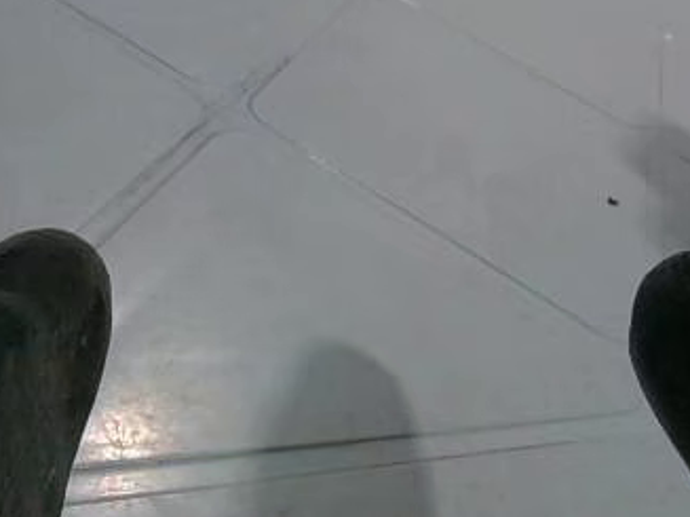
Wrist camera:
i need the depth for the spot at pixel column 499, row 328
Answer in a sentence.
From the viewpoint of this photo, the spot at pixel column 499, row 328 is 17.4 centimetres away.
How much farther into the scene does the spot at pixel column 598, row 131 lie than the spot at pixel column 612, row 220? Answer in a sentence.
The extra depth of the spot at pixel column 598, row 131 over the spot at pixel column 612, row 220 is 3.8 centimetres.
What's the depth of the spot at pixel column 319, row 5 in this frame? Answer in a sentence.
The image puts the spot at pixel column 319, row 5 at a depth of 26.5 centimetres.
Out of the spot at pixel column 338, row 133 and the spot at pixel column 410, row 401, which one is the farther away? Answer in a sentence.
Between the spot at pixel column 338, row 133 and the spot at pixel column 410, row 401, the one lying at greater depth is the spot at pixel column 338, row 133.
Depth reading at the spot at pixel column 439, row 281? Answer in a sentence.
The spot at pixel column 439, row 281 sits 17.8 centimetres from the camera.
